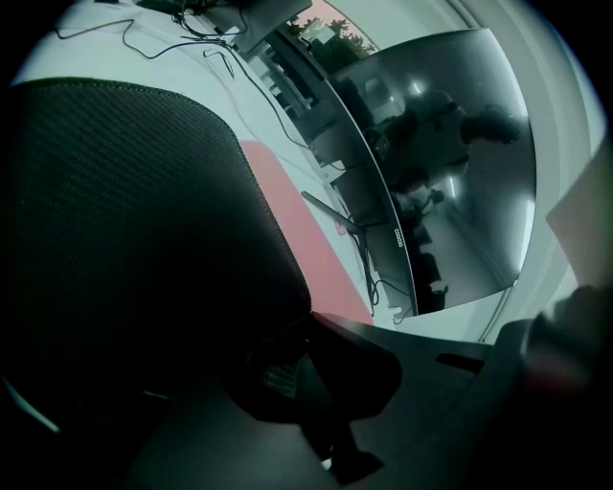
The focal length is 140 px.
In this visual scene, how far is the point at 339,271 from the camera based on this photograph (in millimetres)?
246

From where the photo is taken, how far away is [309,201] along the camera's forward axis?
23.1 cm

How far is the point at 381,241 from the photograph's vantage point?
38.6 centimetres

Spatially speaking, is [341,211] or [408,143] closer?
[408,143]

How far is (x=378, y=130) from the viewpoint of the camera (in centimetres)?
17.5

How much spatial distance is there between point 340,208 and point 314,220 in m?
0.18

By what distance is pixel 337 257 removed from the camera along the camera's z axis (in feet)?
0.85

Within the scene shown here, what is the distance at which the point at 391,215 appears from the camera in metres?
0.24

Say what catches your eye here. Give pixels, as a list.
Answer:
- black underside (144, 239)

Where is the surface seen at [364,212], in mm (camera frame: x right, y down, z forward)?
(146, -77, 350)

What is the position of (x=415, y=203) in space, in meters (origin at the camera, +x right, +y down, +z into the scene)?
(0.190, -0.070, 0.215)

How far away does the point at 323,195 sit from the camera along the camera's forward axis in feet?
0.99

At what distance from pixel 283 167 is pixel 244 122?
88mm

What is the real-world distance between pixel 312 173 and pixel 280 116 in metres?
0.16

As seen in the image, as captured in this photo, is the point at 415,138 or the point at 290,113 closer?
the point at 415,138

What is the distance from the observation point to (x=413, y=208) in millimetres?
221

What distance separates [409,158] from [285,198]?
0.663ft

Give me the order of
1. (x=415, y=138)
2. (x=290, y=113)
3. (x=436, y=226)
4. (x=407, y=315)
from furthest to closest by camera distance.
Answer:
1. (x=407, y=315)
2. (x=290, y=113)
3. (x=436, y=226)
4. (x=415, y=138)
